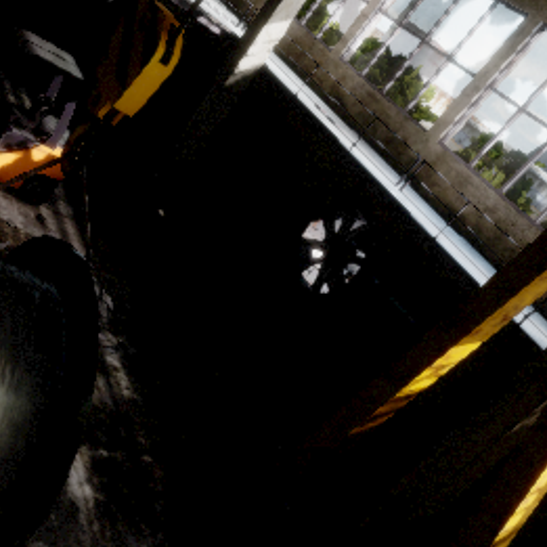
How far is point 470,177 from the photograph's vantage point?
41.7 ft

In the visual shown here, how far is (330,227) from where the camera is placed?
48.7 feet

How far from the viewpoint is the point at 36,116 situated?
11.1m

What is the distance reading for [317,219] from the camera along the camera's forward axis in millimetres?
15103

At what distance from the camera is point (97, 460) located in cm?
767

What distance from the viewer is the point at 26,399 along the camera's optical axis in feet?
11.1

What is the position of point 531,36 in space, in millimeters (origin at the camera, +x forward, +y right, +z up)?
(12927, 4548, 4170)

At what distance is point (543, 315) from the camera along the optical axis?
10.9 metres

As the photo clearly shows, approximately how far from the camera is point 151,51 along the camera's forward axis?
298cm

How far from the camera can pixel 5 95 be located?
49.2ft
